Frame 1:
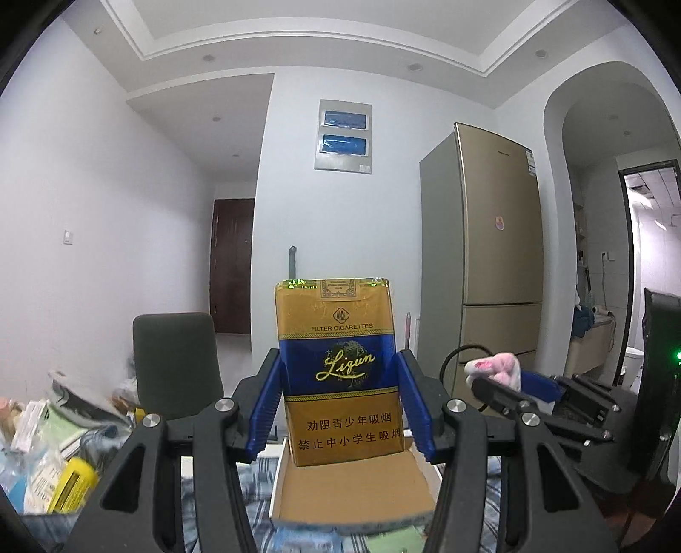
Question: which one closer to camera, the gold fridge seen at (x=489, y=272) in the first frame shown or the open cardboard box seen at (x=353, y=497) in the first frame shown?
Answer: The open cardboard box.

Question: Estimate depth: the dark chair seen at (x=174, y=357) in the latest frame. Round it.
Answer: 87 cm.

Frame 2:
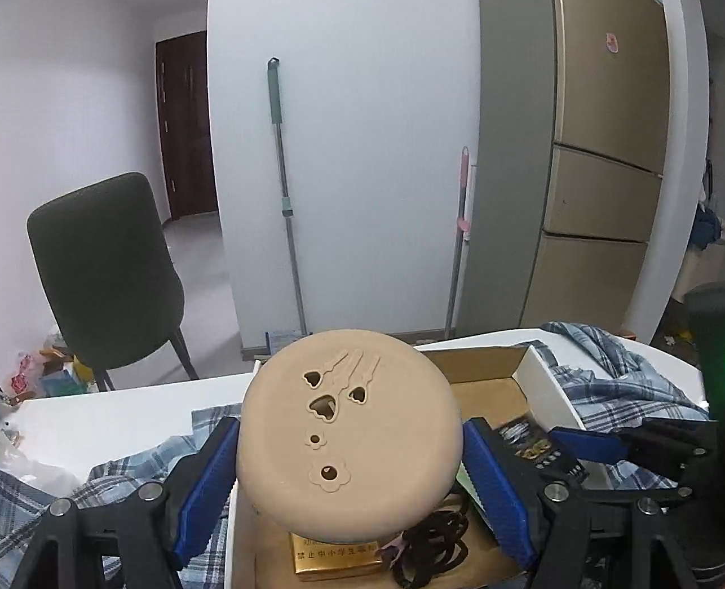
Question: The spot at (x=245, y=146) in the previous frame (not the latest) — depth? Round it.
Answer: 264 cm.

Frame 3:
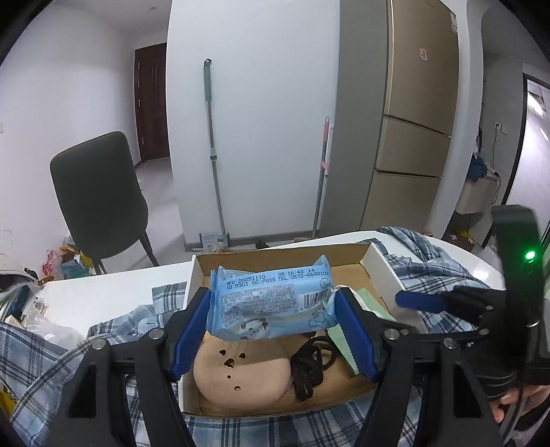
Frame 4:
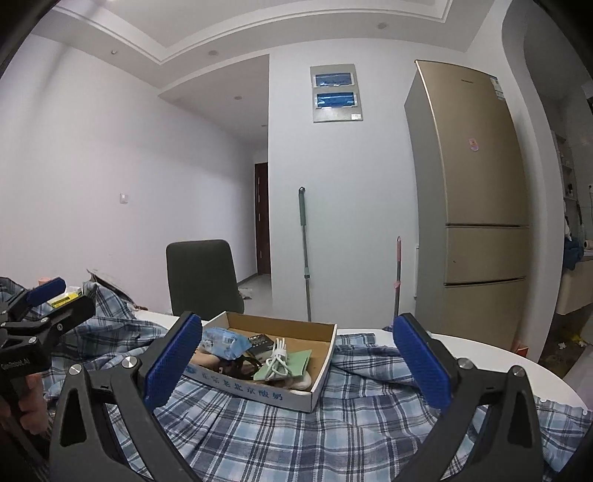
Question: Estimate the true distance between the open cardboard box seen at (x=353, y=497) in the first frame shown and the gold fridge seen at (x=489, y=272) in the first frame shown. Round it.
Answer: 102 cm.

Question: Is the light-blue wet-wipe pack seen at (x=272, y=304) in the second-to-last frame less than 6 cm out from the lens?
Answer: No.

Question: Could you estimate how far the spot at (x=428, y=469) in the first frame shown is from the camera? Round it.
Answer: 34 cm.

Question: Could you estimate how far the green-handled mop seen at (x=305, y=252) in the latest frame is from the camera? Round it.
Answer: 146 cm.

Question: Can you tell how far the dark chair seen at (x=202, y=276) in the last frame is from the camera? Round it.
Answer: 111 cm.

